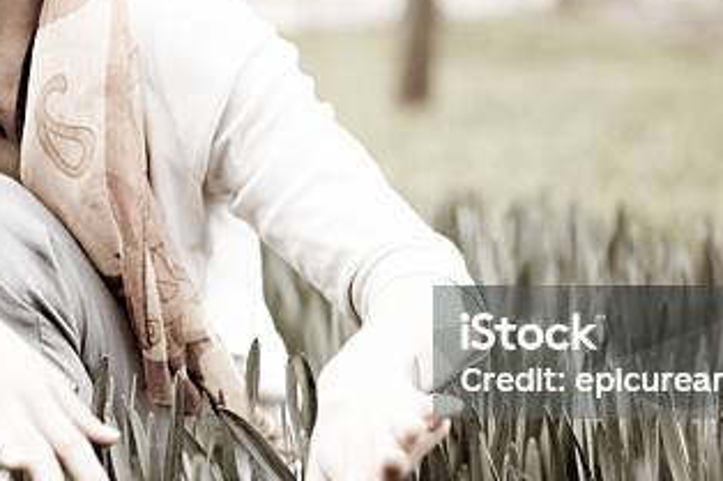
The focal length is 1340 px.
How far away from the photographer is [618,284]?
2.02 metres

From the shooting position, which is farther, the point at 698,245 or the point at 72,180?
the point at 698,245

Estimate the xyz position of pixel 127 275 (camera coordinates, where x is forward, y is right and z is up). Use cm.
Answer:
(137, -24, -4)

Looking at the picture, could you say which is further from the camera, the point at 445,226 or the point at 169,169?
the point at 445,226

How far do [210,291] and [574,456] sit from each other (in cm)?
45

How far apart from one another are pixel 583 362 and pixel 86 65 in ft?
2.38

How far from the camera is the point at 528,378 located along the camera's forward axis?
5.05 ft

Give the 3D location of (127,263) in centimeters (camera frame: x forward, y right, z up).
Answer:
(137, -24, -2)

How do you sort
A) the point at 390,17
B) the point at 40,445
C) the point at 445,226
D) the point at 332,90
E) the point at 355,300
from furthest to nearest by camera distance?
the point at 390,17
the point at 332,90
the point at 445,226
the point at 355,300
the point at 40,445

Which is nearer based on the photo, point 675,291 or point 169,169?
point 169,169

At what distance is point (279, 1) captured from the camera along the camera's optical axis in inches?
654

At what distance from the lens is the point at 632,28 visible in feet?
38.3

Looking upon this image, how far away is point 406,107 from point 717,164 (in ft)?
6.90

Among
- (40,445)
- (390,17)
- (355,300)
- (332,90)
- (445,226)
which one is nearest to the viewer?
(40,445)

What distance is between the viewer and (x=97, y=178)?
1.35m

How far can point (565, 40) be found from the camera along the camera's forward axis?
10.6 meters

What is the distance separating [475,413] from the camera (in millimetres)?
1418

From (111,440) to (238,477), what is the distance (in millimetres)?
217

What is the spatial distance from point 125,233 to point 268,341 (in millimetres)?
268

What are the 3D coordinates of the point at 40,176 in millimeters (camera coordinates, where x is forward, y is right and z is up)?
(1359, -329, 66)

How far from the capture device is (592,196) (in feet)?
15.8

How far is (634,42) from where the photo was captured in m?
10.8

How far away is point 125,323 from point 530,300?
0.70 meters
